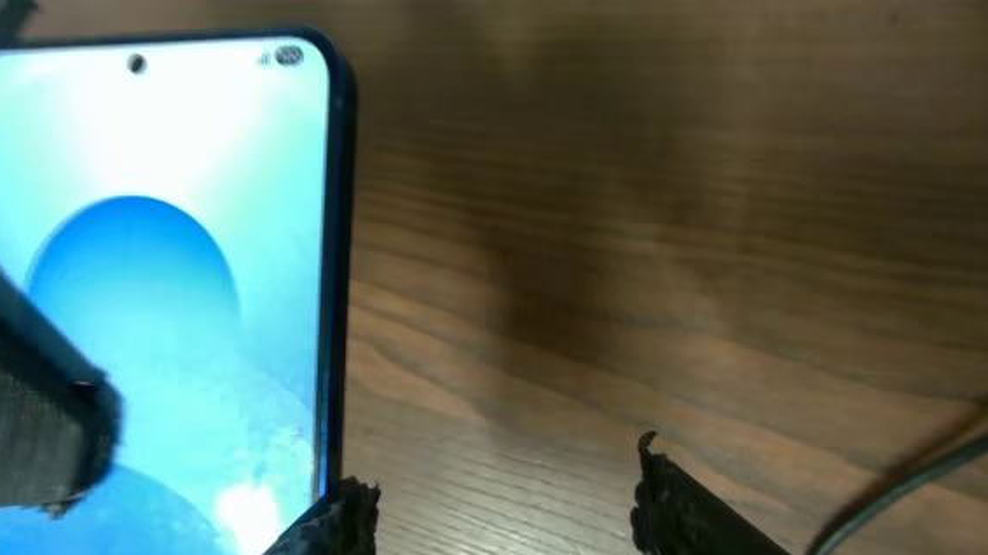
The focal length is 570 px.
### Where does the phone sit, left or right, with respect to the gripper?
left

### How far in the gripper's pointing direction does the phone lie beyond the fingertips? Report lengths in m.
0.030 m

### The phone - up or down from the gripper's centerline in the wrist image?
up

